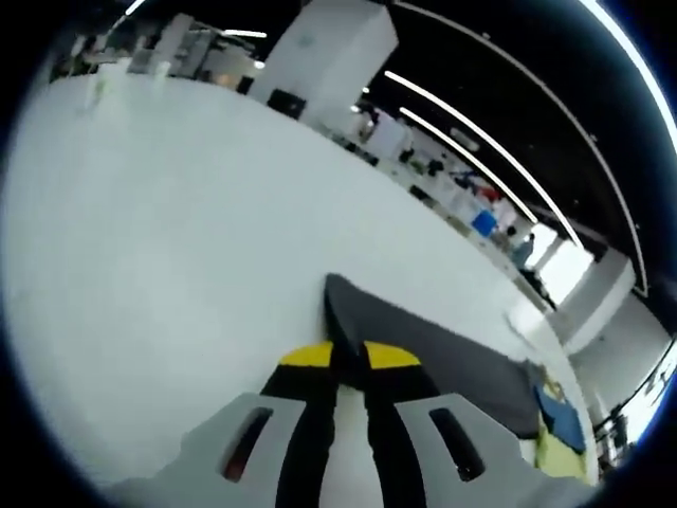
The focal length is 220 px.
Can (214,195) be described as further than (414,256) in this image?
No

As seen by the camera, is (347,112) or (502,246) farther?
(502,246)

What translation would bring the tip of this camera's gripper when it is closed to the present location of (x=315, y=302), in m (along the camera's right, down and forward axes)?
(-0.018, -0.016, 0.018)

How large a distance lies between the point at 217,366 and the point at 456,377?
177mm

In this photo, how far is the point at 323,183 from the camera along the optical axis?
35.3 cm

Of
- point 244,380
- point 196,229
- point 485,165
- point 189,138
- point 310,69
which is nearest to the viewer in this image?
point 244,380

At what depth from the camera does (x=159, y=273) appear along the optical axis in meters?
0.088

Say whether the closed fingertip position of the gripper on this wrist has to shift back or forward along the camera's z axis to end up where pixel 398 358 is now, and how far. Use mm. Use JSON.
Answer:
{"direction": "back", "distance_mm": 36}

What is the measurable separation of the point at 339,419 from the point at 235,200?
0.184m

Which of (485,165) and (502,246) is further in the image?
(485,165)

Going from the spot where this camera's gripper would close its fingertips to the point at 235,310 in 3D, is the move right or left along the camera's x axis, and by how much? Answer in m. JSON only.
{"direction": "left", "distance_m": 0.056}

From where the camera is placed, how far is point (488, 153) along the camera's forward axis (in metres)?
4.624

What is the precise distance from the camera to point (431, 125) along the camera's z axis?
479.9 centimetres

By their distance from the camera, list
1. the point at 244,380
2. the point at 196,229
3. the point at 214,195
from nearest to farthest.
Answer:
1. the point at 244,380
2. the point at 196,229
3. the point at 214,195

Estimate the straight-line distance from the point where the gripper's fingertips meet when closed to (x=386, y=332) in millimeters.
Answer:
45

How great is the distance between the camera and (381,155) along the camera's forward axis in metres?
2.059

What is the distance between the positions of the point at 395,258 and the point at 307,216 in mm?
117

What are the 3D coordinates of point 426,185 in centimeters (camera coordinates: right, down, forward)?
(77.5, -61.4, 204.6)

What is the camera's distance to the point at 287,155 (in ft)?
1.243

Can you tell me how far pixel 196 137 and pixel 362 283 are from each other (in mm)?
303

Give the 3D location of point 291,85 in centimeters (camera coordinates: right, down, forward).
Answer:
(-59.2, -172.2, 186.0)

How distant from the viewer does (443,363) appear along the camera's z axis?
159mm

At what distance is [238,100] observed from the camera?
721 millimetres

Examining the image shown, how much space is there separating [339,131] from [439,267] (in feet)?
6.981

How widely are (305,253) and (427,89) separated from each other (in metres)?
4.762

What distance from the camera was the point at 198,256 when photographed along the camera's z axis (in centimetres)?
11.3

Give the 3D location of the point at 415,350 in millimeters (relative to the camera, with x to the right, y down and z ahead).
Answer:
(52, 78, 154)
